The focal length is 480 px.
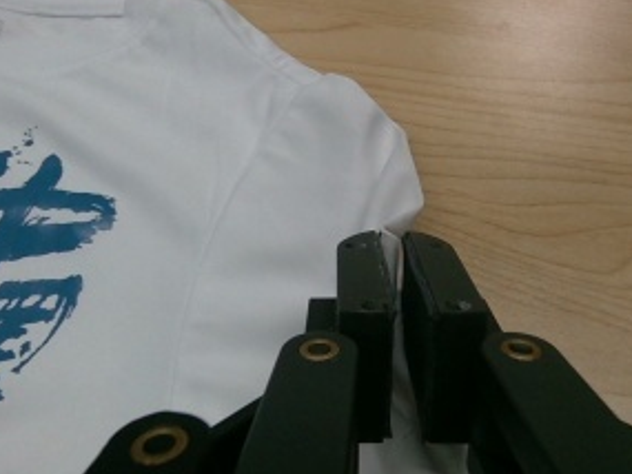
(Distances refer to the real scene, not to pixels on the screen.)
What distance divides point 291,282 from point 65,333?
6.7 centimetres

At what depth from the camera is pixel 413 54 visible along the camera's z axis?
0.169 metres

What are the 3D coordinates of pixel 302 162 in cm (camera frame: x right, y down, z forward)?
(-0.3, -2.0, 13.2)

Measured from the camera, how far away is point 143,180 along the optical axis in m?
0.146

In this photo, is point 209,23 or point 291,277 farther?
point 209,23

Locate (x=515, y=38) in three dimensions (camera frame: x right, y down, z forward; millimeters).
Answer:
(71, -71, 167)

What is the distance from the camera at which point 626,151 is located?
5.50 inches

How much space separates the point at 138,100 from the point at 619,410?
17.0 cm

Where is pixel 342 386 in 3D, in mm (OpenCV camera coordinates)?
(3, 19, 61)

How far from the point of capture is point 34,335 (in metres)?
0.132

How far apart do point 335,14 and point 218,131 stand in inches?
2.76

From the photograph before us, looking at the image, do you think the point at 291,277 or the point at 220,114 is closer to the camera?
the point at 291,277

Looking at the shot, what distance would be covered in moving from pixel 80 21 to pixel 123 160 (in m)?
0.081

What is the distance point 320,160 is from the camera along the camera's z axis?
13.1 cm

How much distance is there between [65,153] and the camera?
163 millimetres

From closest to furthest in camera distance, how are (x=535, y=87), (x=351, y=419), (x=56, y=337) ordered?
(x=351, y=419) < (x=56, y=337) < (x=535, y=87)

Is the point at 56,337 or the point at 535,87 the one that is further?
the point at 535,87

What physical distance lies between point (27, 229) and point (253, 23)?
0.107 meters

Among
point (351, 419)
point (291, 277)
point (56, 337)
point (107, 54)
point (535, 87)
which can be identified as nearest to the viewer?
point (351, 419)

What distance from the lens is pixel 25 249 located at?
0.477ft

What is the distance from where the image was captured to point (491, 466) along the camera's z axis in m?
0.066

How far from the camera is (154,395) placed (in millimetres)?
102

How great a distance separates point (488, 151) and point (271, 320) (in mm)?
87
